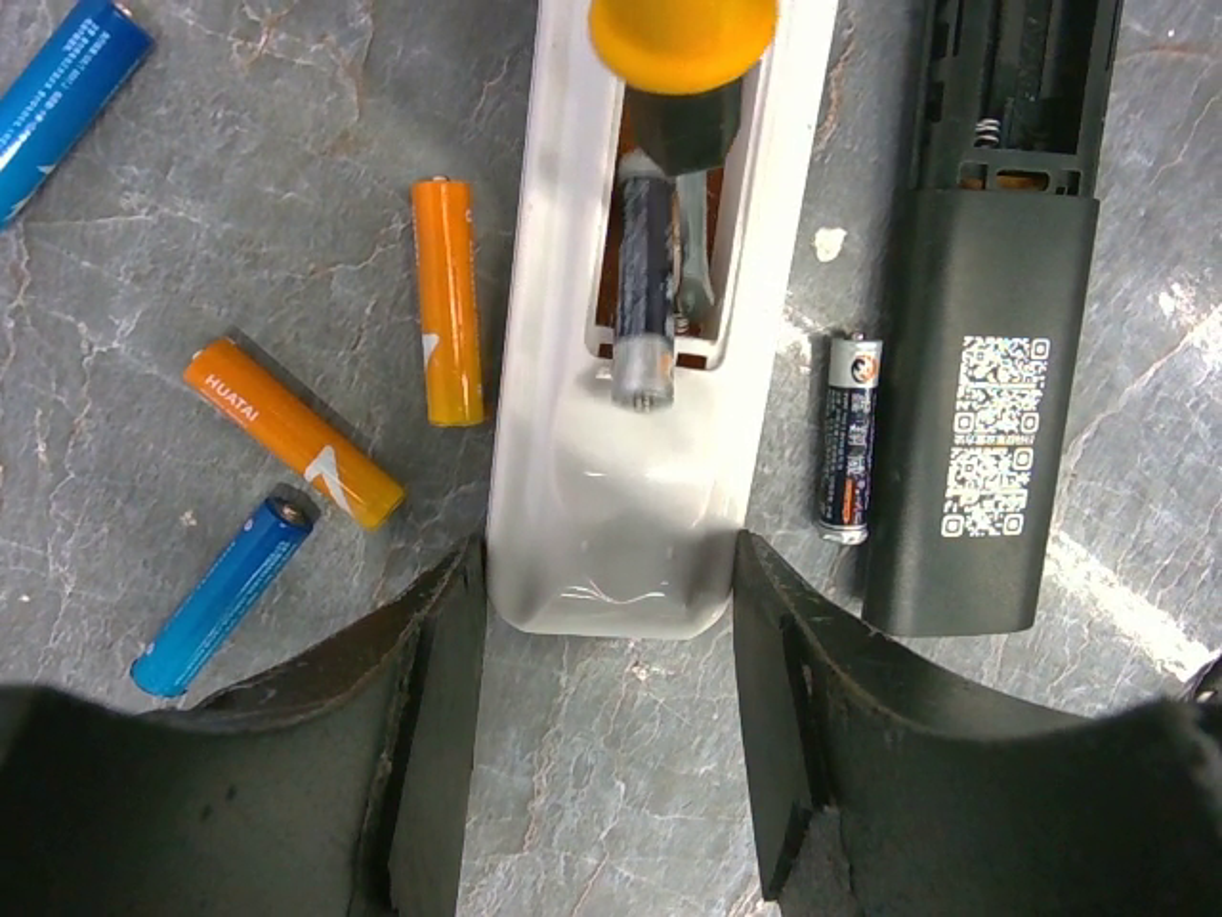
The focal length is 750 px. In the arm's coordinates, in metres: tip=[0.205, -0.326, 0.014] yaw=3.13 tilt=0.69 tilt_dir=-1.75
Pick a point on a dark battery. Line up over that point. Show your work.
Dark battery: at (842, 497)
Spot straight below the gripper: (611, 558)
Error right in the picture: about 0.047 m
Error up in the picture: about 0.011 m
Picture right, in the arm's axes = (cos(yaw), sin(yaw)) = (cos(3.13), sin(3.13)) = (-1.000, 0.012)
Picture up, in the arm's axes = (-sin(yaw), cos(yaw)) = (-0.012, -1.000)
Move = error right * picture right + error up * picture up = 0.047 * (-1.000, 0.012) + 0.011 * (-0.012, -1.000) = (-0.047, -0.010) m
New position = tip + move = (0.205, -0.326) + (-0.047, -0.010) = (0.158, -0.336) m
Length of the move = sqrt((-0.047)^2 + (-0.010)^2) = 0.048 m
Lined up before moving (within 0.02 m)? 0.048 >= 0.02, so no
